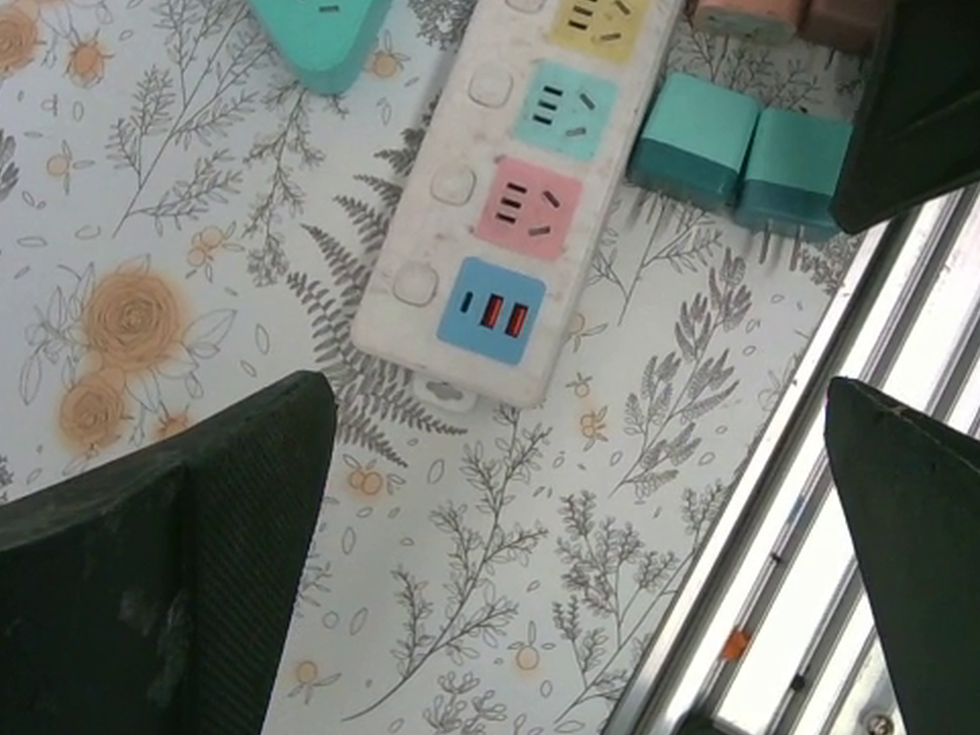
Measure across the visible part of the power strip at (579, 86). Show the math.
True span ≈ 7.8 cm
Edge pixels: (462, 45), (646, 111)
Span in pixels = √((646 − 462)² + (111 − 45)²) = 195 px
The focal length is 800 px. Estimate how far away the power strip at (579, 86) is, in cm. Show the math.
Distance from the camera = focal length × true span / span in pixels = 800 × 7.8 / 195 = 32.0 cm
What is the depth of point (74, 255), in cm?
34.2
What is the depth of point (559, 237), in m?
0.309
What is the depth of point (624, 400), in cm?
33.1
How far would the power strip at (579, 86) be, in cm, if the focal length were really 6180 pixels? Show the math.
Distance from the camera = focal length × true span / span in pixels = 6180 × 7.8 / 195 = 247.2 cm
